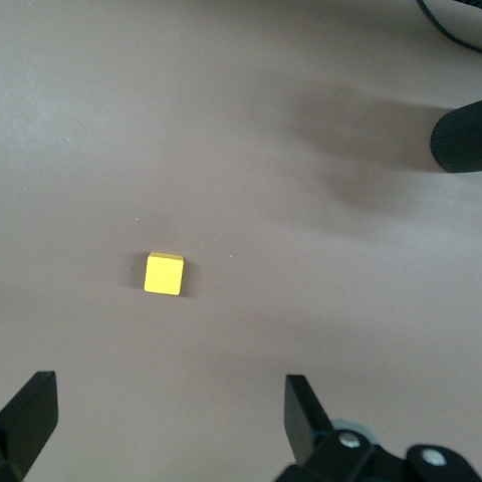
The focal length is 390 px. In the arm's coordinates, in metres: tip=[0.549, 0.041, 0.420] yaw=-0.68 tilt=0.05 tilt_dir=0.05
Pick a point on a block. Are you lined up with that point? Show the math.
Block: at (165, 272)
Spot straight below the gripper: (179, 264)
Error right in the picture ≈ -0.019 m
Error up in the picture ≈ -0.012 m
Picture right, in the arm's axes = (cos(yaw), sin(yaw)) = (cos(-0.68), sin(-0.68)) = (0.778, -0.629)
Picture up, in the arm's axes = (-sin(yaw), cos(yaw)) = (0.629, 0.778)
Move = error right × picture right + error up × picture up = -0.019 × (0.778, -0.629) + (-0.012) × (0.629, 0.778) = (-0.022, 0.003) m
Target = tip + move = (0.549, 0.041) + (-0.022, 0.003) = (0.527, 0.044) m
Distance to move = √((-0.022)² + 0.003²) = 0.022 m
Lined up (within 0.02 m)? 0.022 ≥ 0.02, so no
